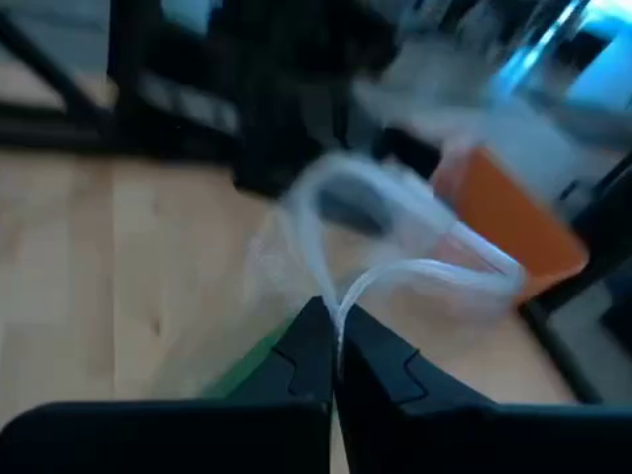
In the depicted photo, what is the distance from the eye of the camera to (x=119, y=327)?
380mm

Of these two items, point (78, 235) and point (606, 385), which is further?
point (606, 385)

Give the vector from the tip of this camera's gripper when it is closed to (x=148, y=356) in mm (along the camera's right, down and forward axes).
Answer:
(-154, 87, 263)

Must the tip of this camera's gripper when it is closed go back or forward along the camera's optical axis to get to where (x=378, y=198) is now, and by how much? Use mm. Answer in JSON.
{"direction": "forward", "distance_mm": 63}

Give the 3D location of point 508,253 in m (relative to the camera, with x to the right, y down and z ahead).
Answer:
(0.265, 0.023, 0.607)

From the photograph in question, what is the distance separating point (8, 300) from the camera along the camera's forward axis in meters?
0.36

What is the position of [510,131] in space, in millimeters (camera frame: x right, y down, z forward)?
(1526, -837, 3469)

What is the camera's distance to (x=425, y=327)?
1.729 feet

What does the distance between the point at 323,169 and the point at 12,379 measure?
1.012 feet

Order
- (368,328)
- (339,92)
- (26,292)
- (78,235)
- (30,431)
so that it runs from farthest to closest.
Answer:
(78,235) → (26,292) → (339,92) → (368,328) → (30,431)

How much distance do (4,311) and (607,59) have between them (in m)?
5.64

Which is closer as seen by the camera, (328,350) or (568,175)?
(328,350)

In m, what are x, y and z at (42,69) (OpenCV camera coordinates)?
(-0.280, -0.172, 0.418)

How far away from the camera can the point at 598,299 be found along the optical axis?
2.32m

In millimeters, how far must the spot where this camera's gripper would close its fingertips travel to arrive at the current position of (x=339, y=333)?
26

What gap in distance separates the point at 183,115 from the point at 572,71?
550.2 cm

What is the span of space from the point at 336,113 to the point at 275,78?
33 millimetres

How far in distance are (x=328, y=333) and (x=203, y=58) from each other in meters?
0.15

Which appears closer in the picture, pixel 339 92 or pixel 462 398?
pixel 462 398

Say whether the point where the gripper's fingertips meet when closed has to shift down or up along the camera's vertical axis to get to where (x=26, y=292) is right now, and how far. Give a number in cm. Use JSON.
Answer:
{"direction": "down", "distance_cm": 3.1}

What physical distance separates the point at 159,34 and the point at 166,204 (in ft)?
1.16

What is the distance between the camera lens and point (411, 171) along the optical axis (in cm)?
28.0

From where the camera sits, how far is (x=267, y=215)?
1.812ft

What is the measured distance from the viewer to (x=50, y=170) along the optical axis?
0.47m

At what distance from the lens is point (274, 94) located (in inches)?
7.49

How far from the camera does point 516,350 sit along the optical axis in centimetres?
55.9

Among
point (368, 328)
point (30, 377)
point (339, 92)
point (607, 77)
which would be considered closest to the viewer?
point (368, 328)
